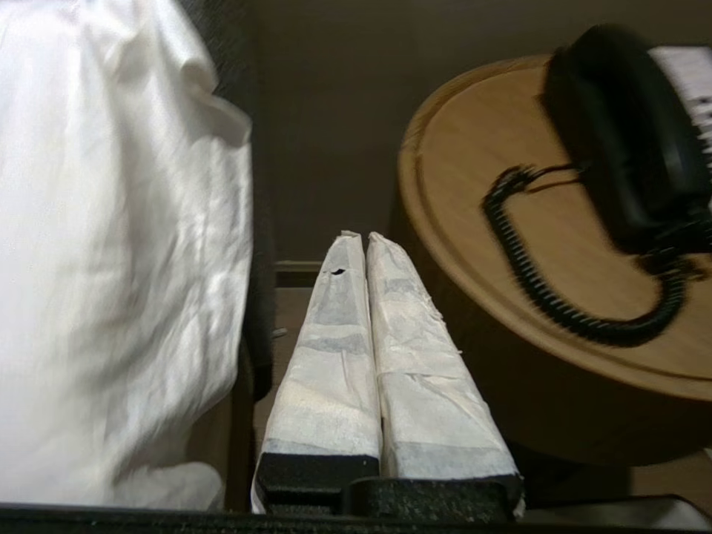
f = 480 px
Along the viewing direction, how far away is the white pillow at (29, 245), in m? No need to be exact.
0.24m.
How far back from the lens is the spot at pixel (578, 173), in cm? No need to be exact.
43cm.
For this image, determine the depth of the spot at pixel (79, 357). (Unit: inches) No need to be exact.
9in.
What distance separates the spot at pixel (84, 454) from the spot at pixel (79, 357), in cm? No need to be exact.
5cm.
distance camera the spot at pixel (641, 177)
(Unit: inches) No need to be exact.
15in.
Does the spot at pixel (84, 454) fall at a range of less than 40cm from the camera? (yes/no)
Yes.
